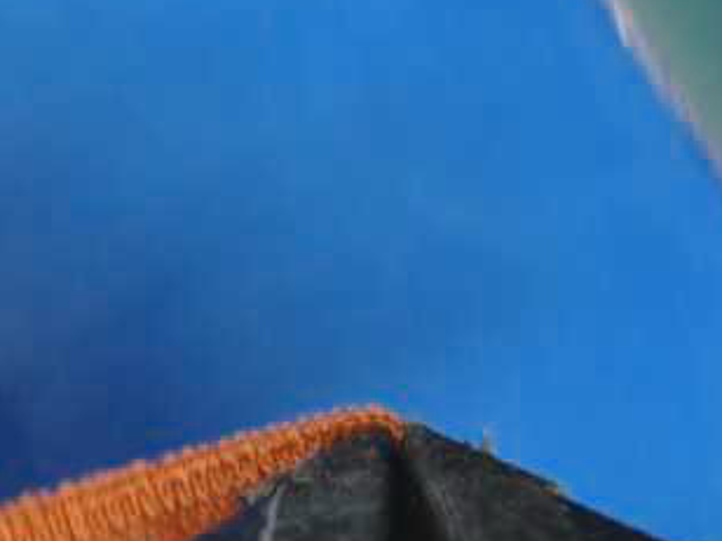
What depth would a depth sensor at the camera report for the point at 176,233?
Approximately 13.1 inches.
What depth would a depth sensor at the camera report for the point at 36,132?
Approximately 13.2 inches.
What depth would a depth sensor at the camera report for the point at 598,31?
Approximately 14.5 inches.
